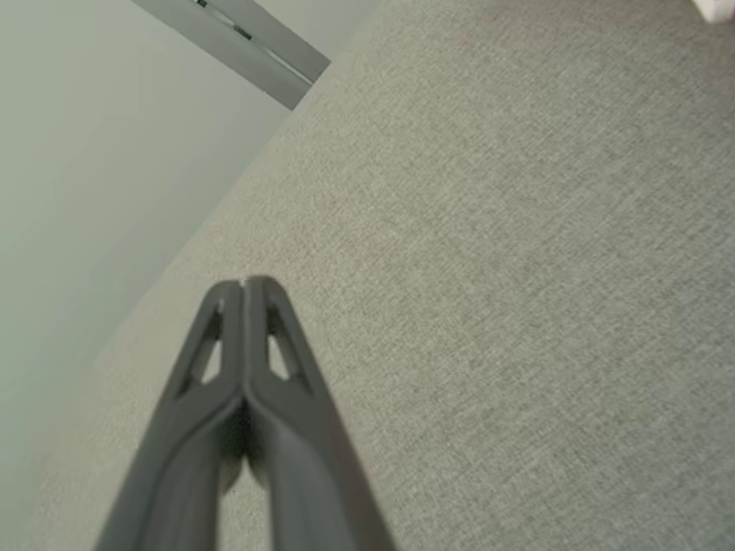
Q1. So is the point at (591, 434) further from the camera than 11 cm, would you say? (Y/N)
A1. Y.

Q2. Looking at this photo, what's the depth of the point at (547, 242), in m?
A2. 0.225 m.

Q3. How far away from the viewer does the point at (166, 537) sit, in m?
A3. 0.061 m.

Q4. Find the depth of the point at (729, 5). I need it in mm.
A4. 172 mm.

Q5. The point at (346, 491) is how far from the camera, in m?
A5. 0.069 m.

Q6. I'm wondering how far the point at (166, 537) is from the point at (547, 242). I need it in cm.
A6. 18.4 cm.

